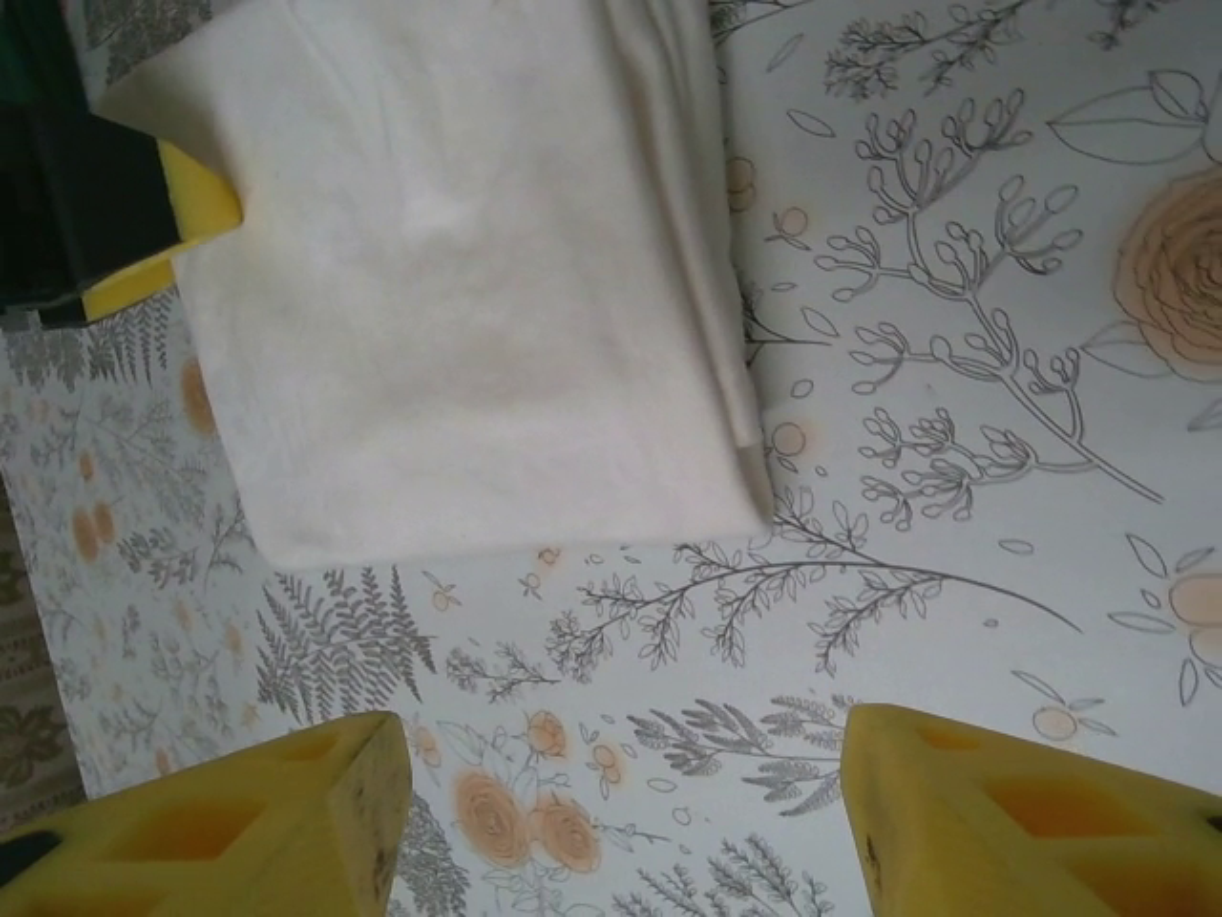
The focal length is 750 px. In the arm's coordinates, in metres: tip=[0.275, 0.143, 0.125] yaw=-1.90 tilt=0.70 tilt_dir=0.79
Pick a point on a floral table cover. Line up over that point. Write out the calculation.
Floral table cover: pixel (978, 182)
Where the gripper would land: (898, 542)
Gap right in the picture ~ 0.015 m
Gap up in the picture ~ 0.083 m
Picture right, in the arm's axes = (cos(yaw), sin(yaw)) = (cos(-1.90), sin(-1.90)) = (-0.323, -0.946)
Picture up, in the arm's axes = (-sin(yaw), cos(yaw)) = (0.946, -0.323)
Move = gap right * picture right + gap up * picture up = 0.015 * (-0.323, -0.946) + 0.083 * (0.946, -0.323) = (0.074, -0.041) m
New position = tip + move = (0.275, 0.143) + (0.074, -0.041) = (0.349, 0.102) m
Distance to move = sqrt(0.074**2 + (-0.041)**2) = 0.085 m
Already lined up (within 0.02 m)? 0.085 >= 0.02, so no
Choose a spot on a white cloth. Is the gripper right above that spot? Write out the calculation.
White cloth: pixel (464, 316)
Where the gripper would land: (898, 542)
Gap right in the picture ~ -0.123 m
Gap up in the picture ~ 0.059 m
Picture right, in the arm's axes = (cos(yaw), sin(yaw)) = (cos(-1.90), sin(-1.90)) = (-0.323, -0.946)
Picture up, in the arm's axes = (-sin(yaw), cos(yaw)) = (0.946, -0.323)
Move = gap right * picture right + gap up * picture up = -0.123 * (-0.323, -0.946) + 0.059 * (0.946, -0.323) = (0.096, 0.097) m
New position = tip + move = (0.275, 0.143) + (0.096, 0.097) = (0.371, 0.240) m
Distance to move = sqrt(0.096**2 + 0.097**2) = 0.136 m
Lined up (within 0.02 m)? 0.136 >= 0.02, so no
